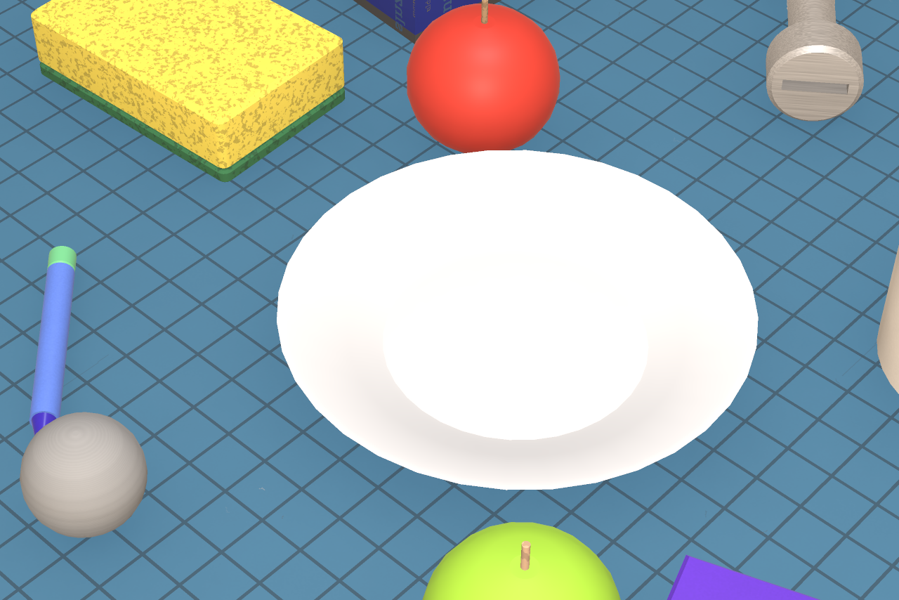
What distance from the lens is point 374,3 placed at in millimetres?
799

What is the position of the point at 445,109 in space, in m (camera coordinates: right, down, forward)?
(-0.001, -0.072, 0.708)

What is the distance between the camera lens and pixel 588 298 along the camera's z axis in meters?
0.68

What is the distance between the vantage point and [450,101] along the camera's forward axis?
0.70 meters

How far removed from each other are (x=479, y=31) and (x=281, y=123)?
0.290 feet

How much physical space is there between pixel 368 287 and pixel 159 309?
7.6 centimetres

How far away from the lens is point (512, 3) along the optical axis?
813 millimetres

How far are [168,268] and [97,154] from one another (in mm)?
74

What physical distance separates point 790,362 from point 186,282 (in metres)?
0.22

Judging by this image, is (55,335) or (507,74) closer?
(55,335)

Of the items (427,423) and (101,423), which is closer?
(101,423)

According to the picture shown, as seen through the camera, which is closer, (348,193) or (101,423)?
(101,423)

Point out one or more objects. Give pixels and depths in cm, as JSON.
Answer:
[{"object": "ball", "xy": [83, 475], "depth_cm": 57.6}, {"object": "pen", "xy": [53, 338], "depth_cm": 65.3}]

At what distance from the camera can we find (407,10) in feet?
2.57

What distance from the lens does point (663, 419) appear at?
24.50 inches

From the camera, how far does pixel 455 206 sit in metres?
0.70

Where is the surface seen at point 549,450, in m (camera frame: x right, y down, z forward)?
(0.033, 0.050, 0.620)

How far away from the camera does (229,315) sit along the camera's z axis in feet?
2.22
